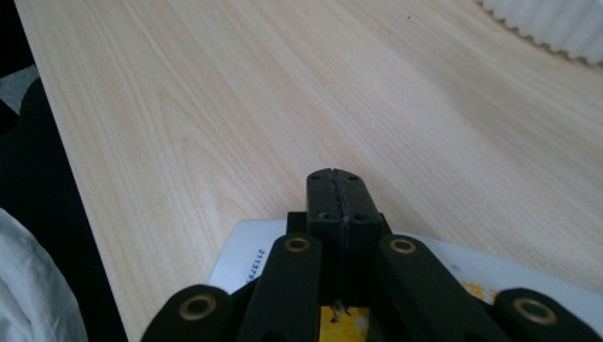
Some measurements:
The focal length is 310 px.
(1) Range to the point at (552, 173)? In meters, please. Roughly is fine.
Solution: 0.13 meters.
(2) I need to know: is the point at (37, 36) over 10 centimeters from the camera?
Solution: Yes.
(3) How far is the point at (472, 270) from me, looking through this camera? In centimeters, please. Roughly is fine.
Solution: Approximately 9 centimeters.
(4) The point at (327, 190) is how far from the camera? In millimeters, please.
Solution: I'd say 90 millimeters.
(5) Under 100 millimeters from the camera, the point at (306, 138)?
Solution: No.
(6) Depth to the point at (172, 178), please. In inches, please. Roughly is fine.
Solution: 7 inches or so.
